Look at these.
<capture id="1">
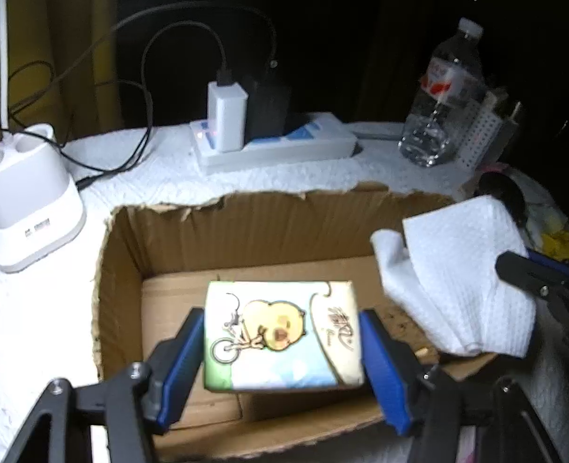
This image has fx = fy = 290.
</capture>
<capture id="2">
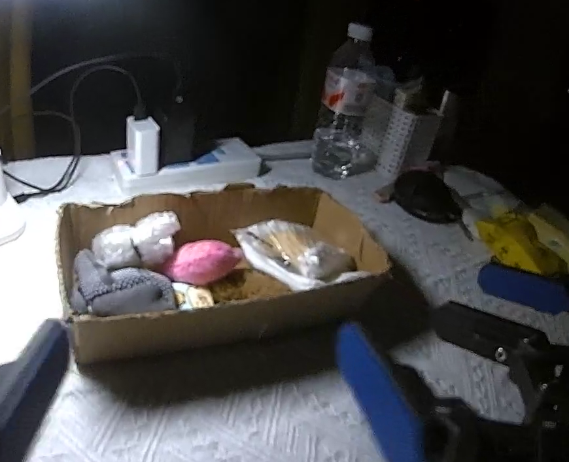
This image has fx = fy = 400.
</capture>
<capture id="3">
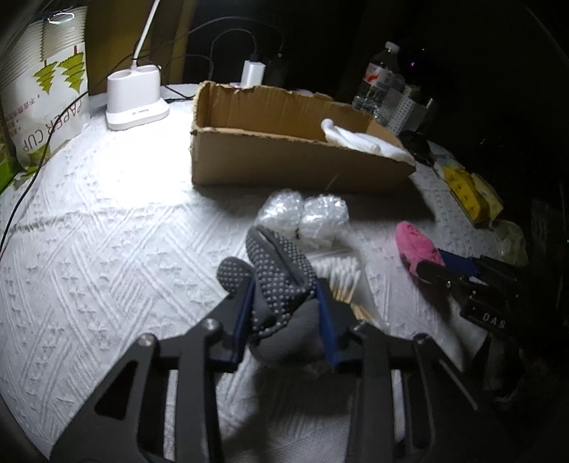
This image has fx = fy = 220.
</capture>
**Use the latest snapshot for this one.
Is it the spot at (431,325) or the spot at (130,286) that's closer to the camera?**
the spot at (130,286)

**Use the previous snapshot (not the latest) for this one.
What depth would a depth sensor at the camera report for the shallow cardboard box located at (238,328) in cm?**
roughly 29.0cm

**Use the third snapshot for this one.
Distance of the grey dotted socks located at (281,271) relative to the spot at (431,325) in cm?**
roughly 18.4cm

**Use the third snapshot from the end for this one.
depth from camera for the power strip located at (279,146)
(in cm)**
roughly 29.1cm

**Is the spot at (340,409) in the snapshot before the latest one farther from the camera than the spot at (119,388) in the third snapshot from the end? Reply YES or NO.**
YES

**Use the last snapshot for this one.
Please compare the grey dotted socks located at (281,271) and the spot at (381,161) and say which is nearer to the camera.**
the grey dotted socks located at (281,271)

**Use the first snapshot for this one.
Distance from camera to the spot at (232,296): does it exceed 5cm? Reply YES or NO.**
YES

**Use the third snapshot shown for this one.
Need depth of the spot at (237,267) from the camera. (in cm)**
roughly 12.1cm

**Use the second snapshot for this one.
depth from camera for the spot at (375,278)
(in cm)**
roughly 32.6cm

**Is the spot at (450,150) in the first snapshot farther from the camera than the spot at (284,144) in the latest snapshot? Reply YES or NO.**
YES

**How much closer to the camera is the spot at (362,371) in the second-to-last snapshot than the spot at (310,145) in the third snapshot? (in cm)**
7.0cm

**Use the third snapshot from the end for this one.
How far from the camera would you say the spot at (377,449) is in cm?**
roughly 14.1cm

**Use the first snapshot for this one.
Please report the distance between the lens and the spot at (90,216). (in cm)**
roughly 21.5cm

